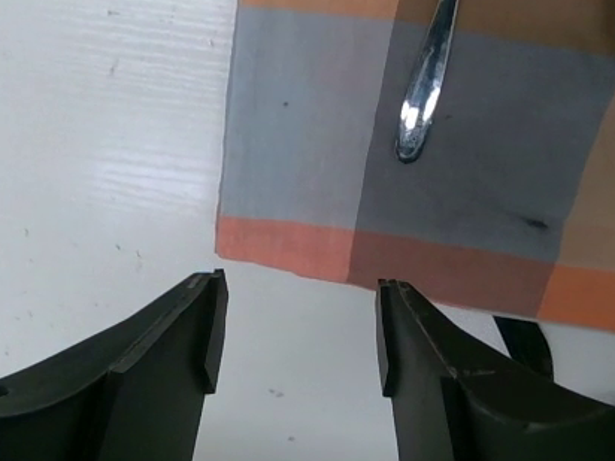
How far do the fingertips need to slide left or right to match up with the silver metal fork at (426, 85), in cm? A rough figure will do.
Right: 5 cm
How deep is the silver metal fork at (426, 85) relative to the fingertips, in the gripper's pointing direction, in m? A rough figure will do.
Roughly 0.14 m
